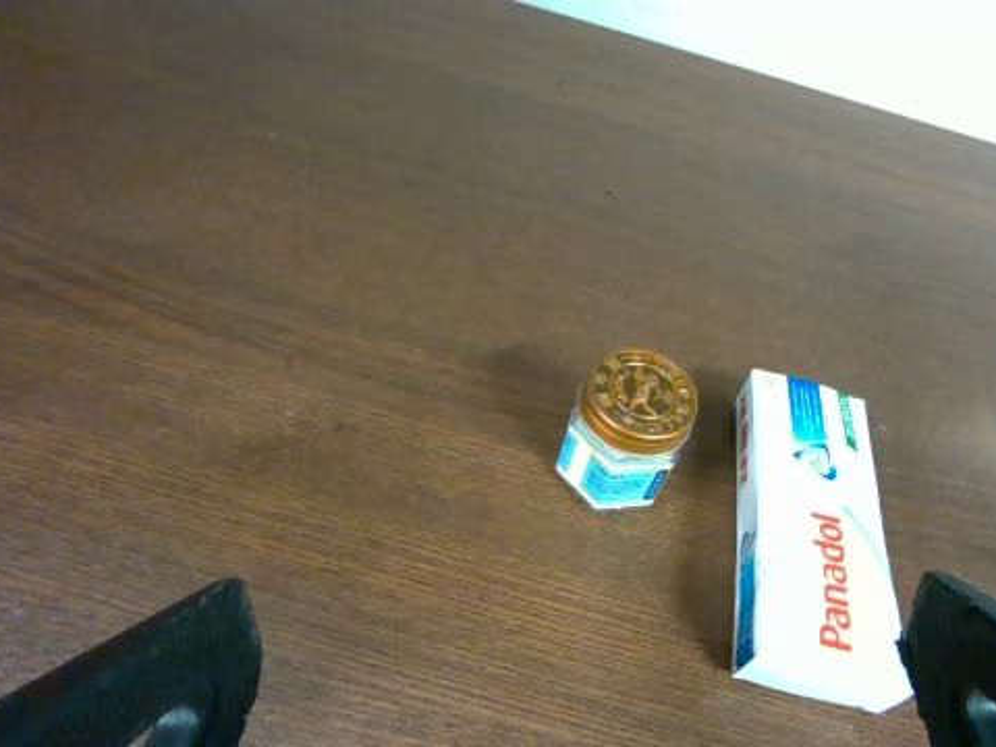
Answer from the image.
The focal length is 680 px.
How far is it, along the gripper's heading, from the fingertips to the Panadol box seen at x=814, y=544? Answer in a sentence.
The forward distance from the fingertips along the gripper's axis to the Panadol box is 109 millimeters.

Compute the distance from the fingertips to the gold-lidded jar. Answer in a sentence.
The gold-lidded jar is located 124 millimeters from the end effector's fingertips.

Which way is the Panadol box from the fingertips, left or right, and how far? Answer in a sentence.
The lateral shift required before the jaws line up with the Panadol box is 77 millimeters to the right.

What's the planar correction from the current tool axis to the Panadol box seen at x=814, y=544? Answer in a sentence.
The alignment correction needed for the Panadol box seen at x=814, y=544 in the gripper's frame is 77 millimeters to the right and 80 millimeters down.

